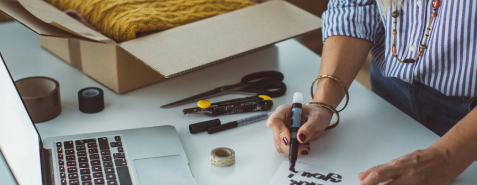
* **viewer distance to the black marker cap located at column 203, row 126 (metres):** 1.163
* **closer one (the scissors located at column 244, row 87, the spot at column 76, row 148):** spot at column 76, row 148
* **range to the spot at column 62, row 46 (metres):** 1.338
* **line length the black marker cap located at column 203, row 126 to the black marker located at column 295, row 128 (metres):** 0.156
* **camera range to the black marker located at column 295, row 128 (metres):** 1.086
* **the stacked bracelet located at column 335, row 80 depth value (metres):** 1.194
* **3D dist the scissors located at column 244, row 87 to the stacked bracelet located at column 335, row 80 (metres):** 0.168
